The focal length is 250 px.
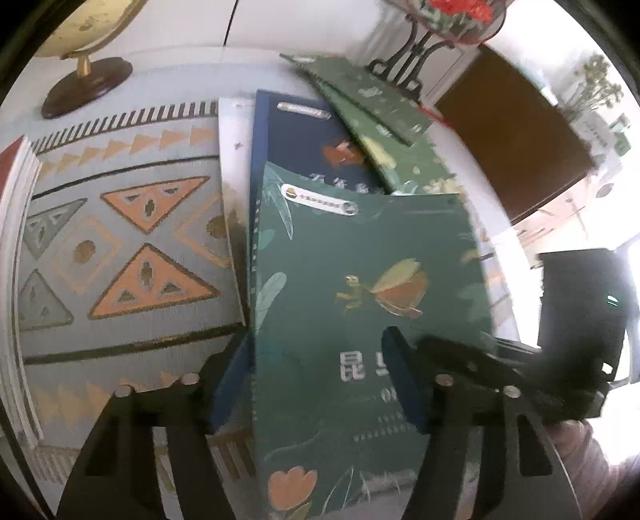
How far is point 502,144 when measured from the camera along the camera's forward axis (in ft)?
1.176

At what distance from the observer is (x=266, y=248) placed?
13.2 cm

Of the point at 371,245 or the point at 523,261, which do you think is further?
the point at 523,261

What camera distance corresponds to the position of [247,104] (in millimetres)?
201

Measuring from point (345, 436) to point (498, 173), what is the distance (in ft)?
1.747

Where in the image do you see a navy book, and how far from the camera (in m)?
[303,140], 0.197 m

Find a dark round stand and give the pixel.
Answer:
(85, 85)

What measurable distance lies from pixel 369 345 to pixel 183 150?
0.646 feet

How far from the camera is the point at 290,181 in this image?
0.157 meters

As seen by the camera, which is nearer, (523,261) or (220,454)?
(220,454)

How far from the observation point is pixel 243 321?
0.134 metres

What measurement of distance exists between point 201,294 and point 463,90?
26.65 inches

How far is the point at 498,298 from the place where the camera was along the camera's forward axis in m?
0.249

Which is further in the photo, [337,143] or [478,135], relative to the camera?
[478,135]

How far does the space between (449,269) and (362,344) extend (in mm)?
85

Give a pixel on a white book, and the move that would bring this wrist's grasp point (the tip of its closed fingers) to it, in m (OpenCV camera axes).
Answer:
(234, 160), offset (-0.064, -0.117, 0.039)

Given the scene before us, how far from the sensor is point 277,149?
0.182 meters

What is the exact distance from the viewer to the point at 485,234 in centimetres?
28.8

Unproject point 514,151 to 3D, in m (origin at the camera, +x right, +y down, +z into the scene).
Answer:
(0.402, -0.235, 0.339)

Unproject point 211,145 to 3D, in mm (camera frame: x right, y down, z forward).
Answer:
(-88, -100, 171)
